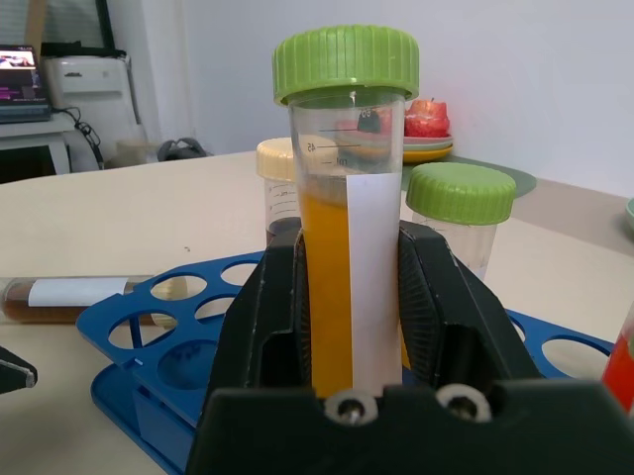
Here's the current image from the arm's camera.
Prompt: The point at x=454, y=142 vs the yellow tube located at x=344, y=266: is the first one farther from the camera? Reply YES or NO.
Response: YES.

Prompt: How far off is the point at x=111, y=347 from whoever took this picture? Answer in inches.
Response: Approx. 5.7 in.

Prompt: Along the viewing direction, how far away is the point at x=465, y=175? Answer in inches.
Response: Approx. 4.6 in.

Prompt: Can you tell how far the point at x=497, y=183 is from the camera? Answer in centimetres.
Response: Approx. 11.0 cm.

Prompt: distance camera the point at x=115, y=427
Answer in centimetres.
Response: Approx. 16.5 cm.

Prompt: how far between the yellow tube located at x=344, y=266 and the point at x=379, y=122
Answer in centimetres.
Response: Approx. 3.1 cm.

